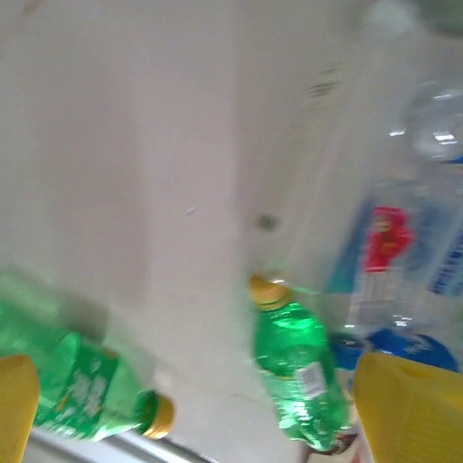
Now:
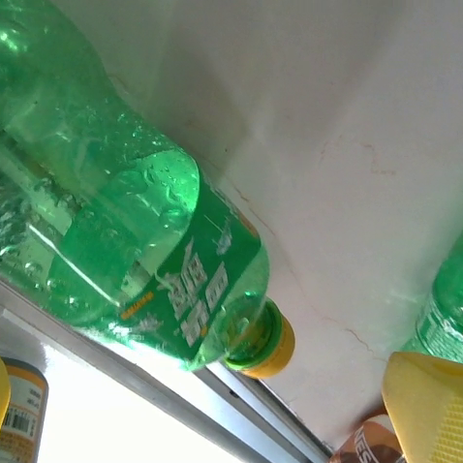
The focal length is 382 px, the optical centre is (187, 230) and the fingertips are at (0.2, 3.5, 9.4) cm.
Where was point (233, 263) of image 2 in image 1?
[105, 372]
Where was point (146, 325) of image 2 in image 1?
[67, 412]
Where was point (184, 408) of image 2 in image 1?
out of view
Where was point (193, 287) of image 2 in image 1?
[84, 389]
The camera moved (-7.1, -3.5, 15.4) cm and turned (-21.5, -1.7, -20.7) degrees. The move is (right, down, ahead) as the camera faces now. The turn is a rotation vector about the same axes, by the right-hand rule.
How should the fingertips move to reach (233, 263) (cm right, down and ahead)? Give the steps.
In image 1: (105, 372)
Lens distortion: small
Corrected for the turn = (105, 372) rotated by (21.5, 1.7, 20.7) degrees = (103, 192)
Parallax in x = 103 - 233 = -130 px
Pixels from centre = 103 - 187 = -84 px
Depth = (focal length × move right - pixels from centre × move ahead) / parallax = (382 × (-7.1) - (-84) × 15.4) / (-130) = (-2712.2 - (-1293.6)) / (-130) = -1418.6 / (-130) = 10.9 cm
Right of the camera = (x - centre x) × depth / focal length = (233 - 187) × 10.9 / 382 = 1.3 cm
Down from the camera = (y - centre y) × depth / focal length = (263 - 230) × 10.9 / 382 = 0.9 cm
Offset = (right, down, depth) - fingertips = (1.3, 0.9, 10.9) - (0.2, 3.5, 9.4) = (1.1, -2.6, 1.5) cm
Is that point where the fingertips would close? no
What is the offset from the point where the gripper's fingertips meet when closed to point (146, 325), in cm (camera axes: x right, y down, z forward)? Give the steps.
In image 1: (67, 412)
Lens distortion: small
Corrected for the turn = (67, 412) rotated by (21.5, 1.7, 20.7) degrees = (61, 212)
Parallax in y = 212 - 325 = -113 px
Pixels from centre = 212 - 230 = -18 px
Depth = (focal length × move down - pixels from centre × move ahead) / parallax = (382 × (-3.5) - (-18) × 15.4) / (-113) = (-1337 - (-277.2)) / (-113) = -1059.8 / (-113) = 9.4 cm
Right of the camera = (x - centre x) × depth / focal length = (146 - 187) × 9.4 / 382 = -1.0 cm
Down from the camera = (y - centre y) × depth / focal length = (325 - 230) × 9.4 / 382 = 2.3 cm
Offset = (right, down, depth) - fingertips = (-1.0, 2.3, 9.4) - (0.2, 3.5, 9.4) = (-1.2, -1.2, 0.0) cm
Is that point where the fingertips would close? maybe
